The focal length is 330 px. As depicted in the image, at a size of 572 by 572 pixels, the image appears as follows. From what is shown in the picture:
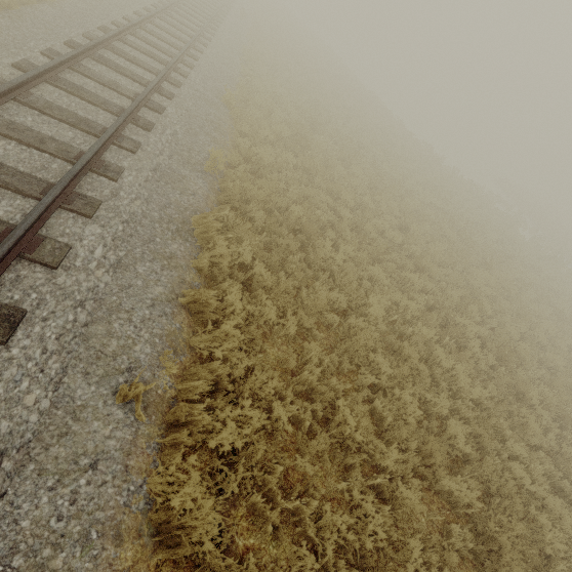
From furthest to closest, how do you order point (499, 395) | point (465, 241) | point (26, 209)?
point (465, 241), point (499, 395), point (26, 209)

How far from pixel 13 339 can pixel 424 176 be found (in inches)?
786

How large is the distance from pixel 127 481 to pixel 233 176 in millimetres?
6844

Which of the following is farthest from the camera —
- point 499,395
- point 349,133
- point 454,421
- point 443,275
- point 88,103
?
point 349,133

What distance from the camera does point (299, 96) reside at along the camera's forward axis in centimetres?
1700

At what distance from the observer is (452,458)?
6052mm

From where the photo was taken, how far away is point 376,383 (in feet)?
20.1

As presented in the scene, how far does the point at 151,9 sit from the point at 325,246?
481 inches

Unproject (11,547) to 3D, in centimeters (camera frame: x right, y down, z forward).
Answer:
(-208, 198, 245)

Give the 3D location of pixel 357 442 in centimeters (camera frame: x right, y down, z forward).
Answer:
(108, 238, 498)

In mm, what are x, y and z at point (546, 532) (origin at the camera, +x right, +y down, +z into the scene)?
(4275, 4046, 5394)

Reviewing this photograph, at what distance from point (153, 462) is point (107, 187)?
4.16 meters

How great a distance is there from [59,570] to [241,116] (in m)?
11.3

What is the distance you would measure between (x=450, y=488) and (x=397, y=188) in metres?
12.3

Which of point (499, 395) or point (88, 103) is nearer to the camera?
point (88, 103)

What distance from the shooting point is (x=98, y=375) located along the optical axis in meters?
3.53

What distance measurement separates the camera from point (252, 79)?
1460 centimetres

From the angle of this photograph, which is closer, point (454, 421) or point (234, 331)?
point (234, 331)

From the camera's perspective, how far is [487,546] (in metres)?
4.94

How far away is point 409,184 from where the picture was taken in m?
16.8

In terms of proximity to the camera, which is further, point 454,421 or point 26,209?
point 454,421

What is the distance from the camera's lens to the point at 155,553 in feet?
10.2

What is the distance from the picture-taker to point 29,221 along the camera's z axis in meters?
3.87
